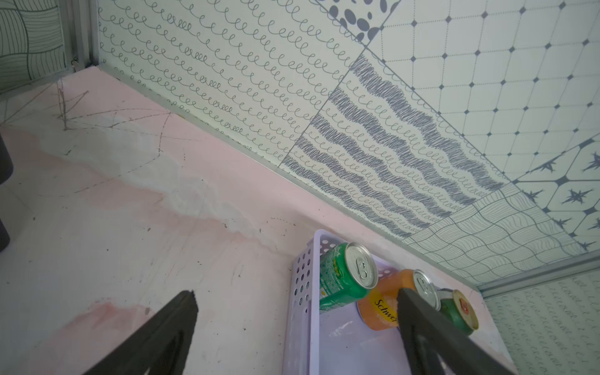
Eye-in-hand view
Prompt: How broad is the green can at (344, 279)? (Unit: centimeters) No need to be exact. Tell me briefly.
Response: Probably around 7cm.

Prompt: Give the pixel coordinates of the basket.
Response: (302, 285)

